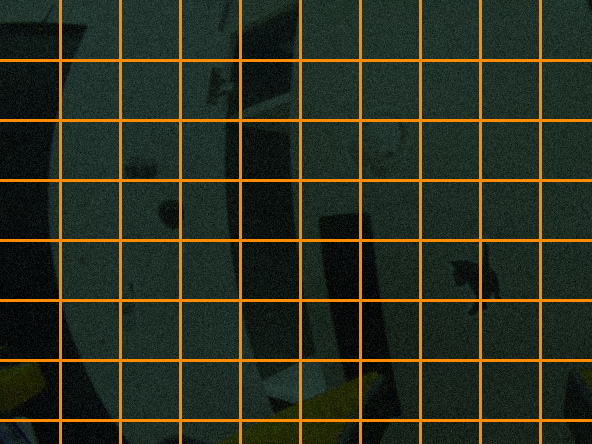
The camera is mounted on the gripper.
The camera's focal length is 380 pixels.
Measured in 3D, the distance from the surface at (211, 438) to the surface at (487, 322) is 0.42 metres.
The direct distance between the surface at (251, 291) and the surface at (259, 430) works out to 0.46 metres.
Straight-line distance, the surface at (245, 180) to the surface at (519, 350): 0.46 metres.
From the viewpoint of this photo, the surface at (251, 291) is 0.56 metres away.
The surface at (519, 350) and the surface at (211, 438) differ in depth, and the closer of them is the surface at (519, 350).
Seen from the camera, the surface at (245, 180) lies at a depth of 0.58 metres.
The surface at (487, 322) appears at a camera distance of 0.24 metres.
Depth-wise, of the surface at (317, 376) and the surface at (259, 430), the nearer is the surface at (259, 430).
